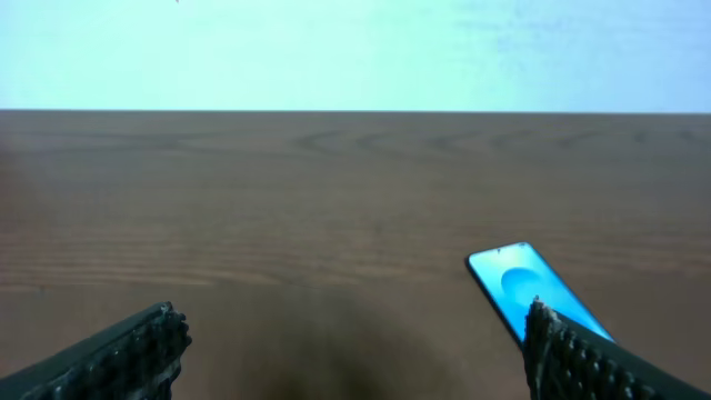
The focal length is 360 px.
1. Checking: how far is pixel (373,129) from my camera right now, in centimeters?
Looks like 56.0 cm.
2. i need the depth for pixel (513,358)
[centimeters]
28.4 cm or so.
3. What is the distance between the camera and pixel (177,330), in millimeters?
I'd say 96 mm.
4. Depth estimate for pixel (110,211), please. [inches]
Approximately 15.6 in.
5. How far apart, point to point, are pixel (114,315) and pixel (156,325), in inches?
It comes to 10.8 in.
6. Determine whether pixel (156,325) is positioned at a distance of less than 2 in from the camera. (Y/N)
N.
